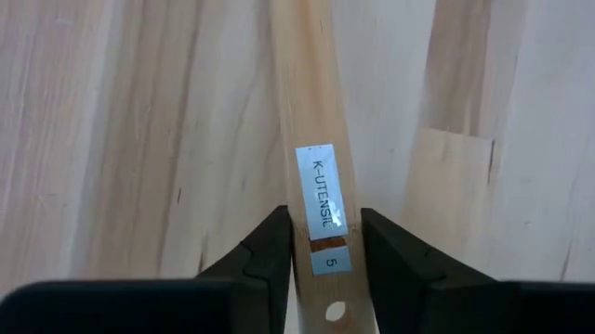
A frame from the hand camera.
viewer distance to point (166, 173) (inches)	4.8
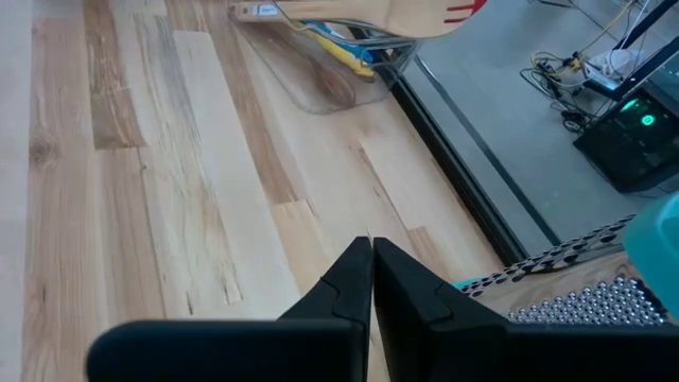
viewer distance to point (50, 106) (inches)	12.1
